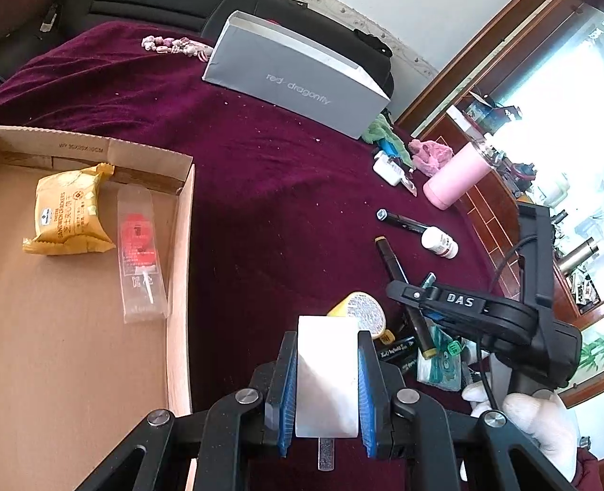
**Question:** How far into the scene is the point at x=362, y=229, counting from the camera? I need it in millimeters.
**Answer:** 333 millimeters.

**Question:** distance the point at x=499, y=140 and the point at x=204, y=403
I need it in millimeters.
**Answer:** 1507 millimeters.

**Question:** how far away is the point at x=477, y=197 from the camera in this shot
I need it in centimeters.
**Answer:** 101.2 centimeters.

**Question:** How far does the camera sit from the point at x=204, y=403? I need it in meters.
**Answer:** 0.145 meters.

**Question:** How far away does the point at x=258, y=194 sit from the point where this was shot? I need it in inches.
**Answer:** 10.8 inches.

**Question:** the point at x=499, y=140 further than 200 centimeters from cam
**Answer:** No.

